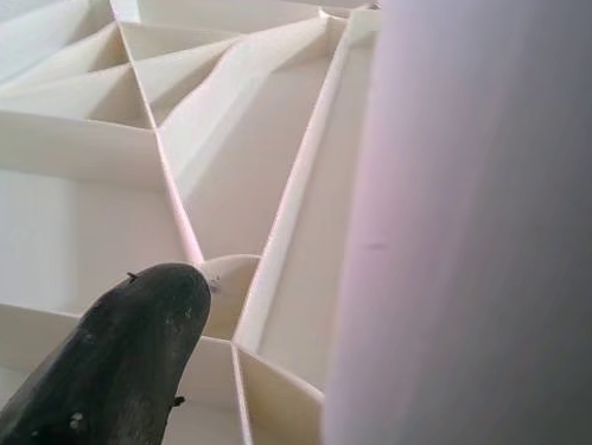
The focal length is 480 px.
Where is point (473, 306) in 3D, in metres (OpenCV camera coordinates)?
(0.021, 0.010, 0.056)

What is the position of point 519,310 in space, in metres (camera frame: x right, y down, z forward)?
(0.024, 0.010, 0.052)

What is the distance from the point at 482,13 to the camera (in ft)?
0.212

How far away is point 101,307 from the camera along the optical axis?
73 mm

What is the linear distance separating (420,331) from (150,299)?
4.3 cm

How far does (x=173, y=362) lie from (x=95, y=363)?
17 millimetres

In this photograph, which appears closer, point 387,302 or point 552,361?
point 552,361

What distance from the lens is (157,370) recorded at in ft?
0.240

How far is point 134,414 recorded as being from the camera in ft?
0.216

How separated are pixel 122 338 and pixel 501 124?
0.057 meters

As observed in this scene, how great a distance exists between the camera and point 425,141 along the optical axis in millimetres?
77

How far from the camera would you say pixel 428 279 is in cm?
6.2

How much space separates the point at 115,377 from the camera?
6.4 cm

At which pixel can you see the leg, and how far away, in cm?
(520, 252), 5.1 cm

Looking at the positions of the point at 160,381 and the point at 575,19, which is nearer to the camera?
the point at 575,19

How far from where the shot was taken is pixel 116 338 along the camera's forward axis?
67mm

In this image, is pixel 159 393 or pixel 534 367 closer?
pixel 534 367
